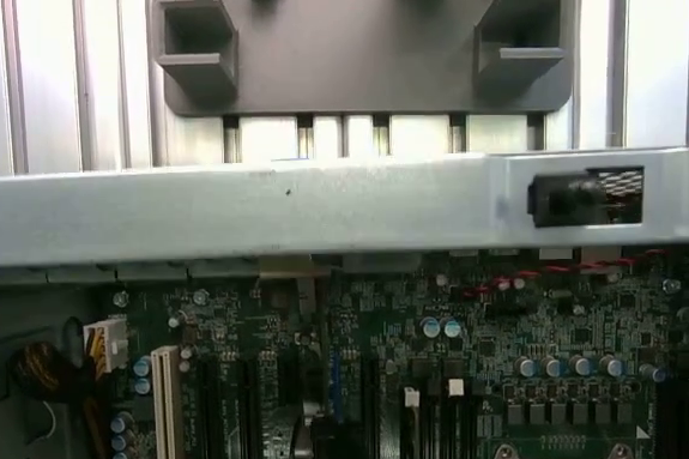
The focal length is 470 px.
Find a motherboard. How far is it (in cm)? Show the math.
Pixel: (509, 366)
Endpoints: (127, 363), (654, 394)
Apparent span = √((654 − 127)² + (394 − 363)²) = 528 px
Physical span ≈ 26.2 cm
Distance from the camera = focal length × physical span / apparent span = 470 × 26.2 / 528 = 23.3 cm
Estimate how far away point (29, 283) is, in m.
0.13
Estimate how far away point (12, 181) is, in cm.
8.6
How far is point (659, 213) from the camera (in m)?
0.08
